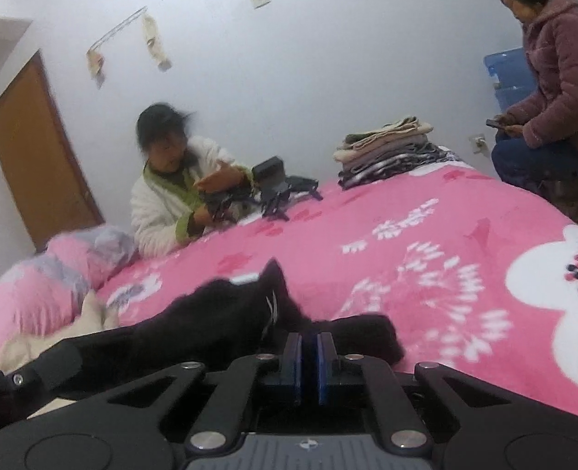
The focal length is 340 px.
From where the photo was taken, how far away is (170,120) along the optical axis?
1.06m

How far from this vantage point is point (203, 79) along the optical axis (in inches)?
62.46

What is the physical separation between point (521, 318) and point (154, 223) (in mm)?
1131

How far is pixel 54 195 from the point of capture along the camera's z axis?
190.3cm

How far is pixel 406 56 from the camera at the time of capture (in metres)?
1.39

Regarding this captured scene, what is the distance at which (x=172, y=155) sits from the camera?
1.12 meters

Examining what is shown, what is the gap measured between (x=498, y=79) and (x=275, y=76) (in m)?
1.05

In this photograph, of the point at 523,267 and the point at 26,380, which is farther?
the point at 523,267

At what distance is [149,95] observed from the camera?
1.65 m

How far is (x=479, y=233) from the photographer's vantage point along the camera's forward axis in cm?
35.9

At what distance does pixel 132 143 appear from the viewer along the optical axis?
174.9 cm

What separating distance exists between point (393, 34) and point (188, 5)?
104.5cm

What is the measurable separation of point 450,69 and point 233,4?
3.622ft

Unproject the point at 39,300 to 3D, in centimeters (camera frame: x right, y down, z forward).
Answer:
(-63.0, 15.0, 68.7)

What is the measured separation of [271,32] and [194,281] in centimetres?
133.3

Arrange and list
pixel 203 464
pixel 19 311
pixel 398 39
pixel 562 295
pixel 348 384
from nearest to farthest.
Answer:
pixel 203 464, pixel 348 384, pixel 562 295, pixel 19 311, pixel 398 39

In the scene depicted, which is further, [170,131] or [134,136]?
[134,136]

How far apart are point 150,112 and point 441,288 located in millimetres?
1076

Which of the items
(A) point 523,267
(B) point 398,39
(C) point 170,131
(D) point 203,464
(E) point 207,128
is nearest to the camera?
(D) point 203,464

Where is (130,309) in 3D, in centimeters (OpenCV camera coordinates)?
(-34.2, 15.4, 67.1)

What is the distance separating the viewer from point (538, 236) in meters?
0.30

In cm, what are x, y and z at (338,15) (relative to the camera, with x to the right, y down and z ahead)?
(21.3, -104.2, 137.8)

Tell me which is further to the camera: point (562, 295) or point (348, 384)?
point (562, 295)
